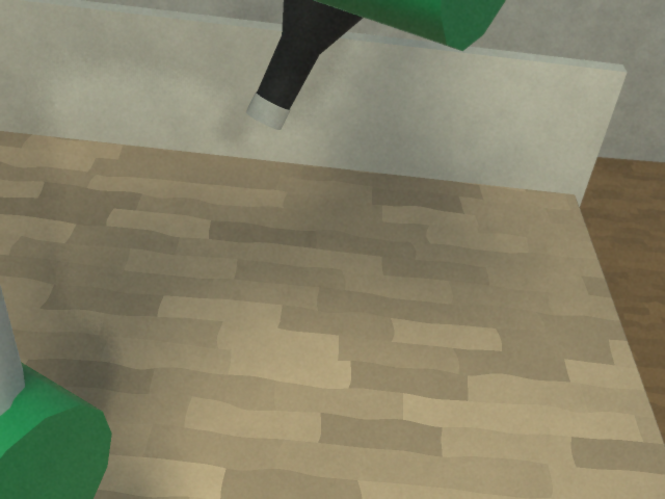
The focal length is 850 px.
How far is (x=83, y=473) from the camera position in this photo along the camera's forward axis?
463 mm

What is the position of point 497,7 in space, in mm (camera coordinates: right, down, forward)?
(77, -113, 399)

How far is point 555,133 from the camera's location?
102.0 centimetres

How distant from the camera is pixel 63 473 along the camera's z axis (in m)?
0.445

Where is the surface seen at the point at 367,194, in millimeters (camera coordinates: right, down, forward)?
(42, -65, 1018)

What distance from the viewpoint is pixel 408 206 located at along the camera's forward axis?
1.009 meters

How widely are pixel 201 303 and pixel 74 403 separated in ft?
1.323

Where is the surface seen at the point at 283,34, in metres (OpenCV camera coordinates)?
(-0.037, -0.159, 0.630)

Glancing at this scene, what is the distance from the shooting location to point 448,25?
350 mm

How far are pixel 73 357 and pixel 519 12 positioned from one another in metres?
2.264

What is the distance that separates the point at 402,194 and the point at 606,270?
1.637m

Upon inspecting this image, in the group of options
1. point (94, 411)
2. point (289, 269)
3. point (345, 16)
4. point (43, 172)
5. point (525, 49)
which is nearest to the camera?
point (94, 411)

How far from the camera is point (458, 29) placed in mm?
364

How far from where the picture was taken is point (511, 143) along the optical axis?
1031 mm

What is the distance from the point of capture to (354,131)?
1026mm

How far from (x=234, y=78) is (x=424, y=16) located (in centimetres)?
66.8

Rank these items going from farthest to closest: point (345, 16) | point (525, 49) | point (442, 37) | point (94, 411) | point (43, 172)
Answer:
point (525, 49), point (43, 172), point (345, 16), point (94, 411), point (442, 37)

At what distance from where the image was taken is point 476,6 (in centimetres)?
37.2

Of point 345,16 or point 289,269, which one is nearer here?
point 345,16

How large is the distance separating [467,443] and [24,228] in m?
0.506

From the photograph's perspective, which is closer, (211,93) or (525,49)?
(211,93)

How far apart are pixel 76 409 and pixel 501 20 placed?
250.4cm

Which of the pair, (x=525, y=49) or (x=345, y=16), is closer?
(x=345, y=16)
